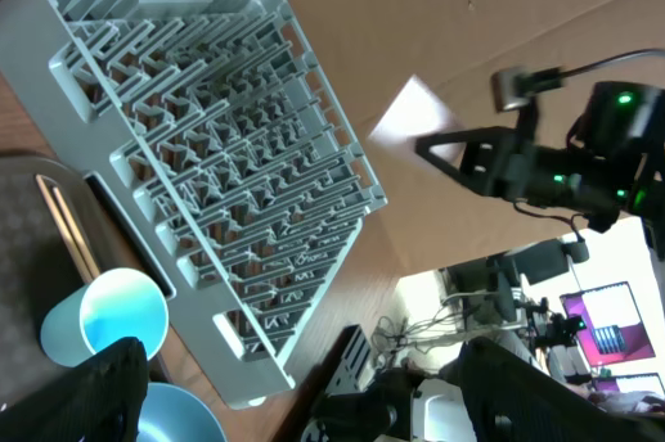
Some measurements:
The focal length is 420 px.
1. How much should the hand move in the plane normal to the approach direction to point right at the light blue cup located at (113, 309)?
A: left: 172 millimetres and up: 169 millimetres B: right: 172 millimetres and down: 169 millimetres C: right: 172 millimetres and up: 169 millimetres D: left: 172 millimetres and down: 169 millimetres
D
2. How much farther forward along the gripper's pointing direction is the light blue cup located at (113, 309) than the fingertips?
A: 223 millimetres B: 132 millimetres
A
